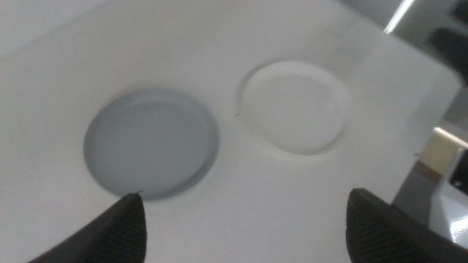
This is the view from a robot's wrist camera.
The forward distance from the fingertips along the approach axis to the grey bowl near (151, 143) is 14.1 inches.
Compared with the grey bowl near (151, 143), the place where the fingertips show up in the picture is lower.
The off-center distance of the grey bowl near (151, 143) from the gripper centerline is 5.0 inches left.
